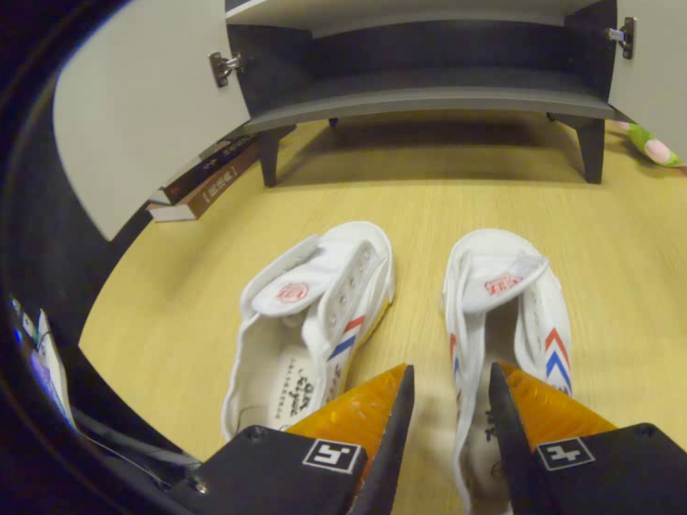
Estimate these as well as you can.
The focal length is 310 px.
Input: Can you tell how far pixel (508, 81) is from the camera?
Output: From where the picture was taken, pixel (508, 81) is about 27.8 cm away.
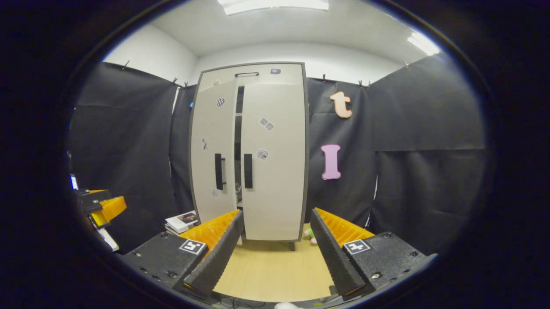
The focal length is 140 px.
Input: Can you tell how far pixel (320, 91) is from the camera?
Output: From where the picture was taken, pixel (320, 91) is about 111.4 cm away.
